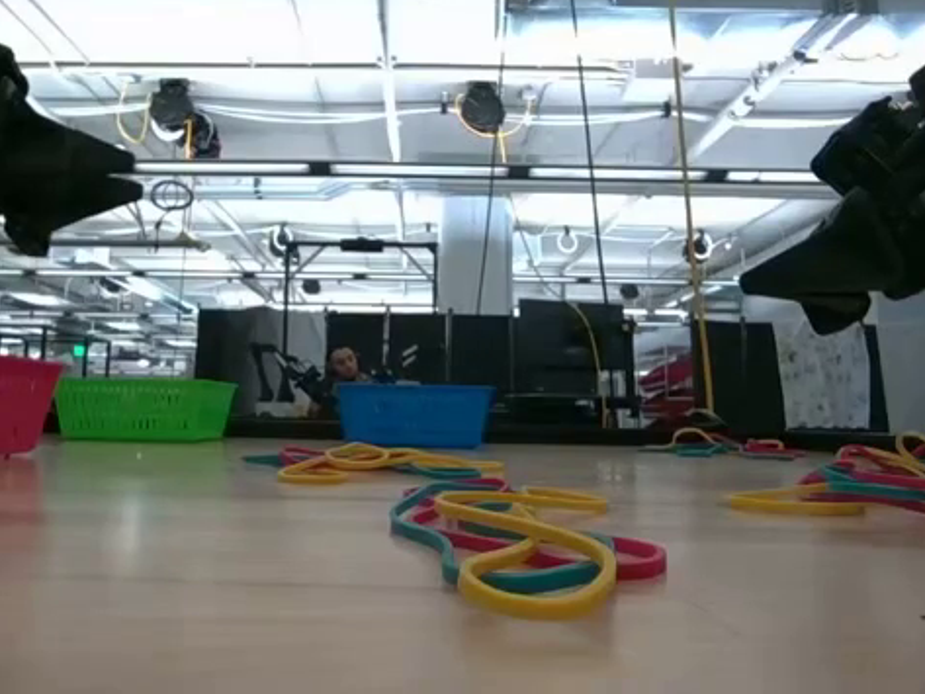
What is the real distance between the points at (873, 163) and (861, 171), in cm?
1.1
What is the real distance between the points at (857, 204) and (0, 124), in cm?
49.4
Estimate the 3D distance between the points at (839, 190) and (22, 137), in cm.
52.4
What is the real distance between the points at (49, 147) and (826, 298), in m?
0.483
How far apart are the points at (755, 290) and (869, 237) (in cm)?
6.4
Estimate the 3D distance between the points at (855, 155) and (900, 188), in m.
0.037
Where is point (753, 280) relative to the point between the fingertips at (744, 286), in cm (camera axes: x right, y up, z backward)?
0.3, 0.3, 0.6
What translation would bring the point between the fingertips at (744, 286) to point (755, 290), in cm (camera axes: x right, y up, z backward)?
0.3, -0.3, 0.7
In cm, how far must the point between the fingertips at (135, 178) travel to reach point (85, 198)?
4.2
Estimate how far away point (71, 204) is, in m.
0.434
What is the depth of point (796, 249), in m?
0.386
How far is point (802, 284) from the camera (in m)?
0.381
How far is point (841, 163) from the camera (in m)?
0.413
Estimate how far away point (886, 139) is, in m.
0.381
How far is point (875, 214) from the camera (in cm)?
36.1
